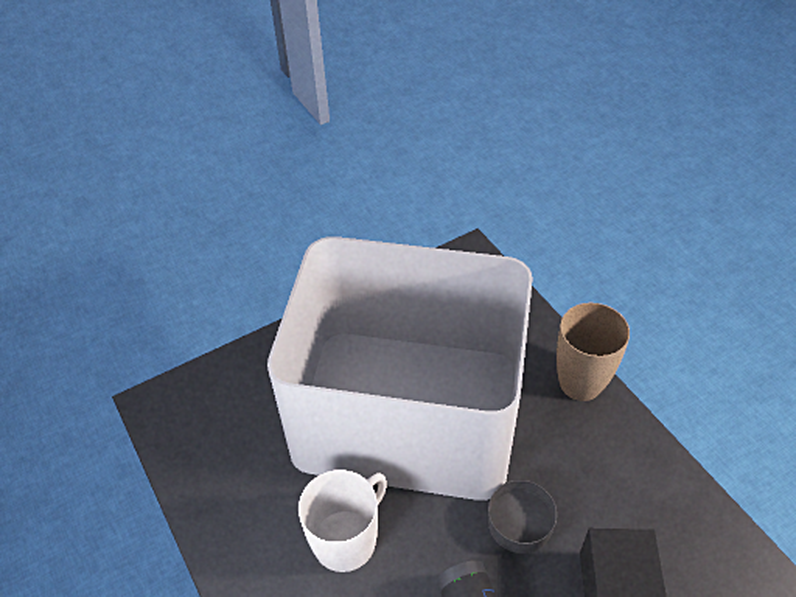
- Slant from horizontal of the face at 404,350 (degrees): 1
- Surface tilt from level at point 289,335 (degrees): 90
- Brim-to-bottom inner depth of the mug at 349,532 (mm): 99
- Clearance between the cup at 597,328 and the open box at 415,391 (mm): 46
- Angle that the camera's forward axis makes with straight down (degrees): 40
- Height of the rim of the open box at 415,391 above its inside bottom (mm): 208
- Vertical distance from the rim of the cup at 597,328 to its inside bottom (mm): 120
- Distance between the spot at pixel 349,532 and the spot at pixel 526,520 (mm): 227
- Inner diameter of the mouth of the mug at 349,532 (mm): 90
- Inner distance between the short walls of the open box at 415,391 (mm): 288
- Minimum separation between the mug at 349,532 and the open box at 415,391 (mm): 19
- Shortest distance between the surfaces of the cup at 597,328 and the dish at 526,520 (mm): 156
